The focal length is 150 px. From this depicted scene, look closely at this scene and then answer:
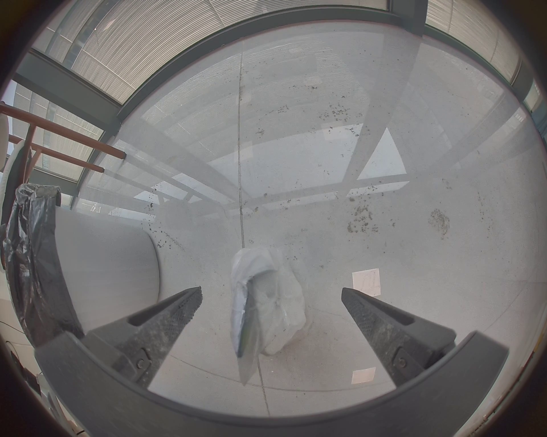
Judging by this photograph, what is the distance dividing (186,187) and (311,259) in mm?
228

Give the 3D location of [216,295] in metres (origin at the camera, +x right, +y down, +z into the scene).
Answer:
(-0.075, 0.104, 0.180)

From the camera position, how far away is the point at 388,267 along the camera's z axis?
128 millimetres

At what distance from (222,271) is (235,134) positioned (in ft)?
0.69

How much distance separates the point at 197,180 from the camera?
0.22 meters

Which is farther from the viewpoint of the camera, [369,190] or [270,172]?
[270,172]

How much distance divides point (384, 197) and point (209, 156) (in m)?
0.26

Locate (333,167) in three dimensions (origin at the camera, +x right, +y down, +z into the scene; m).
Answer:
(0.075, -0.063, 0.164)

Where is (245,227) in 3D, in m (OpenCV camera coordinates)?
(-0.032, 0.010, 0.184)

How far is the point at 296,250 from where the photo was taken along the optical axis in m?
0.16

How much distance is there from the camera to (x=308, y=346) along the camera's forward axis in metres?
0.14

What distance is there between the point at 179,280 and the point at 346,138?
0.33 metres

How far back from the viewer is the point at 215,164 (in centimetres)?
21.7

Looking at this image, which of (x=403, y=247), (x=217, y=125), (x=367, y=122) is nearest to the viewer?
(x=403, y=247)

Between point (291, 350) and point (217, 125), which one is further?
point (217, 125)

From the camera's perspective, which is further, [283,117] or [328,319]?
[283,117]

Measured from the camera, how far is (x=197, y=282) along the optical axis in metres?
0.19

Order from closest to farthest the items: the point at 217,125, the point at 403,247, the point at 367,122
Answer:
1. the point at 403,247
2. the point at 367,122
3. the point at 217,125

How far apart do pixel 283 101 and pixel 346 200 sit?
18.9cm

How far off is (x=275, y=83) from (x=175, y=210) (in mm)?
295

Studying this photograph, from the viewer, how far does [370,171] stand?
0.15m

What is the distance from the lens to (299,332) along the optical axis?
0.471 feet

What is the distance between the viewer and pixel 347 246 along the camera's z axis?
0.14m
